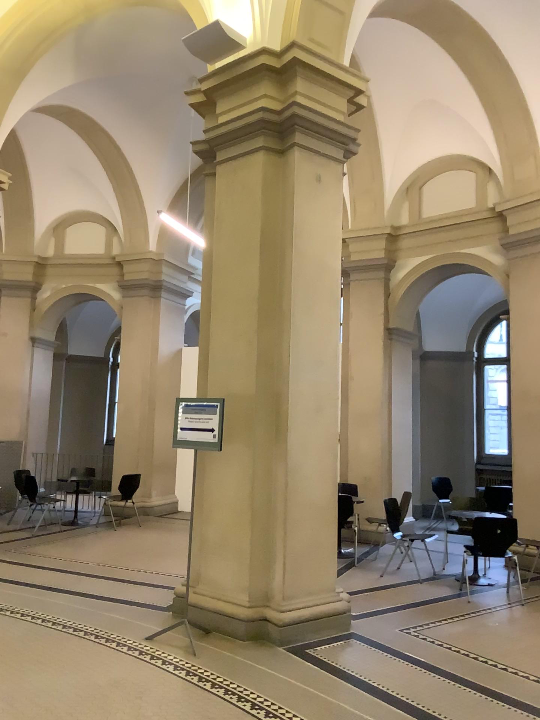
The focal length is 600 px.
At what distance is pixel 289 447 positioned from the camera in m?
4.82

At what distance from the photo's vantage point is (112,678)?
12.2 feet

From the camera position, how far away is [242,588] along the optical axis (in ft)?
15.4

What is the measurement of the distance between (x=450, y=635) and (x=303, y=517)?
4.66ft

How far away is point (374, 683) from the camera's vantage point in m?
3.77

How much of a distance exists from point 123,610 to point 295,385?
231 centimetres

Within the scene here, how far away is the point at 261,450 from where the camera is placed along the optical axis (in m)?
4.82

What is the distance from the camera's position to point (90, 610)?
192 inches

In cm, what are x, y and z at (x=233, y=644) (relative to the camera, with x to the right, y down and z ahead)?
(-27, 206, 432)

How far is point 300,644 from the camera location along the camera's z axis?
4.33 metres

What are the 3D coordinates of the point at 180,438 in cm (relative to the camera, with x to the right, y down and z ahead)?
(-71, 63, 468)

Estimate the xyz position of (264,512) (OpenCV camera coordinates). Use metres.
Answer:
(-0.05, 1.22, 4.74)

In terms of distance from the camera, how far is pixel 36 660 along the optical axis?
12.9ft

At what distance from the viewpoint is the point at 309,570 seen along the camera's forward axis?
4816 mm
